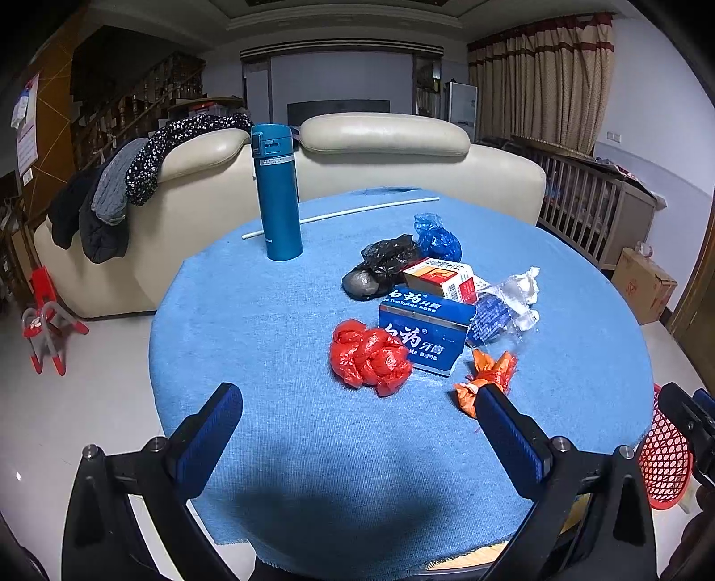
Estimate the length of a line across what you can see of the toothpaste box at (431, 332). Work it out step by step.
Real size ≈ 8.5 cm
Endpoints: (378, 317), (464, 342)
Size in the image = √((464 - 378)² + (342 - 317)²) = 90 px
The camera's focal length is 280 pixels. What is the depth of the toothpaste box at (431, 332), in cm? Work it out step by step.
Distance from the camera = focal length × real size / size in the image = 280 × 8.5 / 90 = 26.4 cm
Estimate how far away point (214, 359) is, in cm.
26.7
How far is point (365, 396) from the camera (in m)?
0.239
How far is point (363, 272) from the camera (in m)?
0.341
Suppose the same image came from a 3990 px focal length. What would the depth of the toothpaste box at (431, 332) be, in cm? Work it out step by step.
Distance from the camera = focal length × real size / size in the image = 3990 × 8.5 / 90 = 376.8 cm
